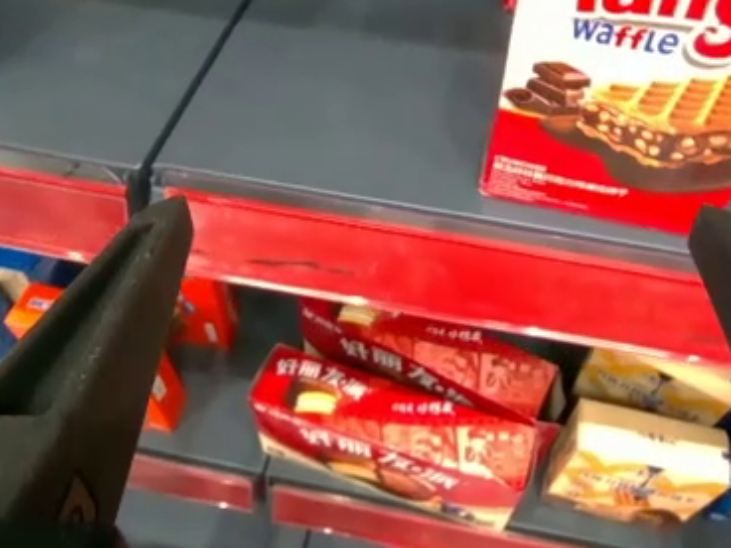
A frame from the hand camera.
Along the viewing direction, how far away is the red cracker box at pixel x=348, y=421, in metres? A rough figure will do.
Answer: 0.56 metres
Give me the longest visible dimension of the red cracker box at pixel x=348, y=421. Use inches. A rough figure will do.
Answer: 10 inches
